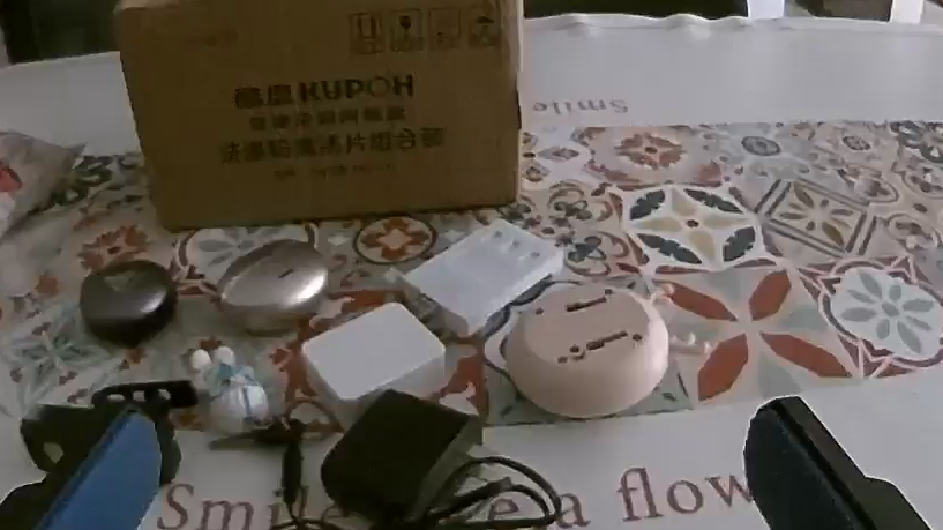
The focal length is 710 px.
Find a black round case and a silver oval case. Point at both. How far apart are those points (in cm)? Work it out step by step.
Black round case: pixel (128, 303), depth ≈ 34.1 cm
Silver oval case: pixel (272, 289), depth ≈ 34.7 cm
Gap across the image ≈ 7.9 cm
Depth gap = 34.7 - 34.1 = 0.6 cm
Straight-line distance = √(gap across the image² + depth gap²) = √(7.9² + 0.6²) = 7.9 cm
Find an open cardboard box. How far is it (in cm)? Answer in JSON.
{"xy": [324, 110], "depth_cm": 39.5}
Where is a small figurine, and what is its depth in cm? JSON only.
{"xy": [238, 389], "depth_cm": 28.6}
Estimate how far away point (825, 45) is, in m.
0.718
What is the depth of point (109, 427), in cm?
9.4
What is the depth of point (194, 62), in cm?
37.5
